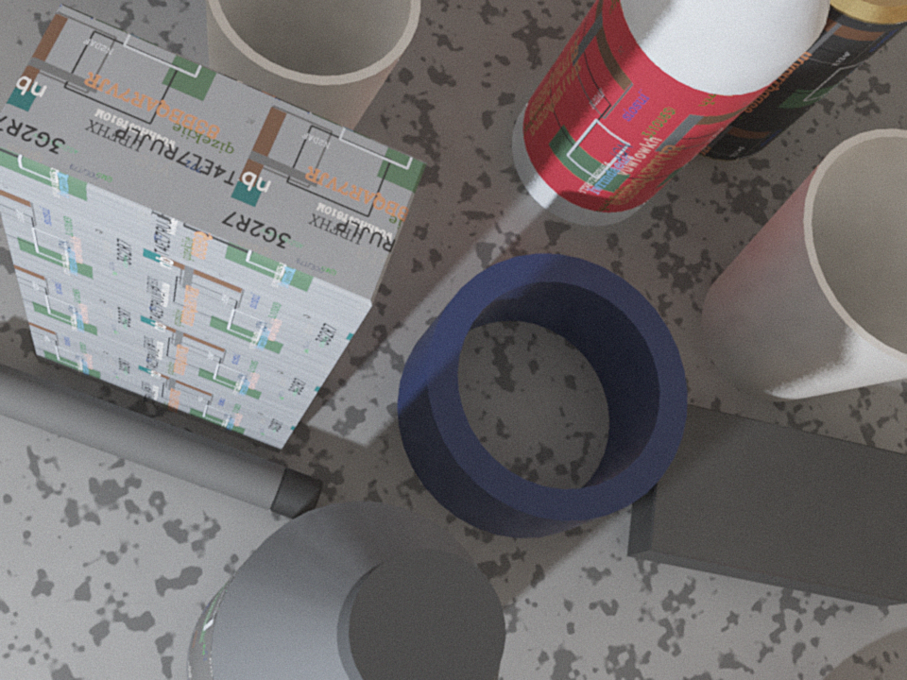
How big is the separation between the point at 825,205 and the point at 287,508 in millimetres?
237

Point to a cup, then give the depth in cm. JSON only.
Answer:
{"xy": [787, 294], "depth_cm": 41.1}

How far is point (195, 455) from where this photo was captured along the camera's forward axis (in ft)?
1.328

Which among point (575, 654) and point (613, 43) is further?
point (575, 654)

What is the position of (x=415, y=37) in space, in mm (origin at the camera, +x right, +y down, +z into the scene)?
(-16, -128, 495)

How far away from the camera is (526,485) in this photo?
0.400 meters

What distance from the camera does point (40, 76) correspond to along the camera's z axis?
0.856ft

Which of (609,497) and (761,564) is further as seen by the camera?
(761,564)

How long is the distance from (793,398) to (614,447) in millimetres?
82

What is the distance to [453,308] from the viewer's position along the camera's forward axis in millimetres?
411

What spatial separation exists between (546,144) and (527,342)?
0.258ft

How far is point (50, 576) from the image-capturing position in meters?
0.397

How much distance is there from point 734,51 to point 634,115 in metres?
0.052

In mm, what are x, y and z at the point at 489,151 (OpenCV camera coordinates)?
(15, -79, 488)

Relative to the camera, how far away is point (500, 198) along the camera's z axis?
0.483 metres

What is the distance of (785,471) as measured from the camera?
457 mm

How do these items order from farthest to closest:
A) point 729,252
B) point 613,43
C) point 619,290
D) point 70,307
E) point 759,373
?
point 729,252
point 759,373
point 619,290
point 613,43
point 70,307

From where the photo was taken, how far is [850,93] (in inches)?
21.57
